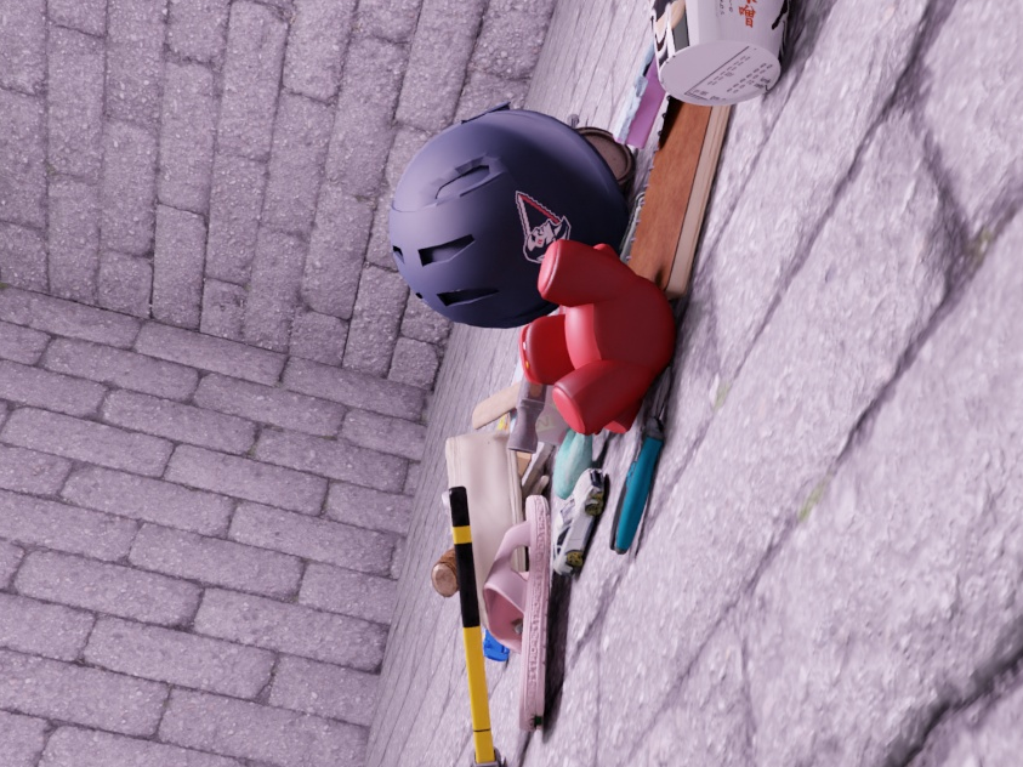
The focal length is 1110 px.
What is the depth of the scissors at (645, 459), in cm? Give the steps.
Edges: (671, 367), (618, 554)
Actual size across the line of sight ≈ 15.1 cm
Size in pixels = √((671 - 618)² + (554 - 367)²) = 194 px
Depth = focal length × actual size / size in pixels = 1110 × 15.1 / 194 = 86.4 cm
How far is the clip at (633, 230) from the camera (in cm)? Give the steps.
Edges: (643, 189), (624, 262)
Actual size across the line of sight ≈ 7.4 cm
Size in pixels = √((643 - 624)² + (262 - 189)²) = 75 px
Depth = focal length × actual size / size in pixels = 1110 × 7.4 / 75 = 109.5 cm
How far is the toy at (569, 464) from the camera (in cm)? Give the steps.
Edges: (580, 433), (563, 499)
Actual size across the line of sight ≈ 6.6 cm
Size in pixels = √((580 - 563)² + (499 - 433)²) = 68 px
Depth = focal length × actual size / size in pixels = 1110 × 6.6 / 68 = 107.7 cm
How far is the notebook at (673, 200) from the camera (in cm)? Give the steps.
Edges: (715, 107), (669, 296)
Actual size across the line of sight ≈ 17.2 cm
Size in pixels = √((715 - 669)² + (296 - 107)²) = 195 px
Depth = focal length × actual size / size in pixels = 1110 × 17.2 / 195 = 97.9 cm
